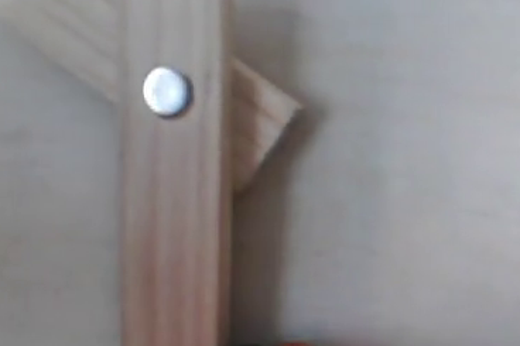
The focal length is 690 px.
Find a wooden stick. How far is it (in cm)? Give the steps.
Position in the image: (175, 26)
Endpoints: (124, 228), (228, 230)
Size in the image = √((228 - 124)² + (230 - 228)²) = 104 px
Actual size ≈ 1.6 cm
Distance = focal length × actual size / size in the image = 690 × 1.6 / 104 = 10.6 cm
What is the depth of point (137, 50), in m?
0.103
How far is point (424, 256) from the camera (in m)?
0.121
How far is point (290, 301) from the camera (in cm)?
12.6
